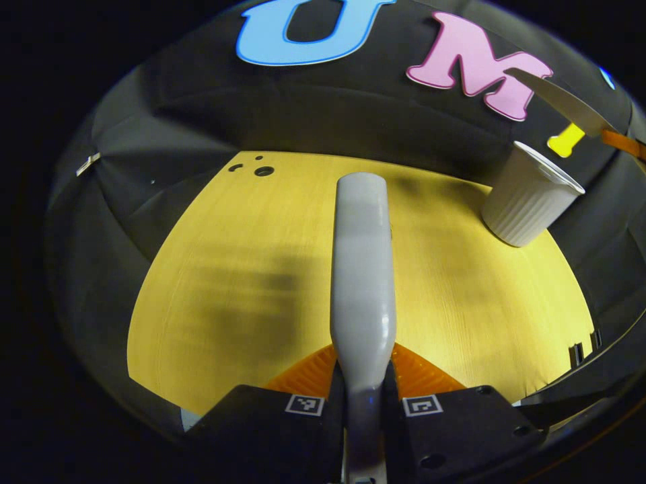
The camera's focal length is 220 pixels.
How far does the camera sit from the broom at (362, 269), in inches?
About 4.4 in.

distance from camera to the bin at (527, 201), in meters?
About 0.284 m.

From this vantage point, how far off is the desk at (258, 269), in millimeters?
About 329 mm.

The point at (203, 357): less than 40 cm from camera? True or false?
True.

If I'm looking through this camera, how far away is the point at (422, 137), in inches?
About 18.9 in.

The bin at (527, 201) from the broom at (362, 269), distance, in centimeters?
About 44.4 cm.

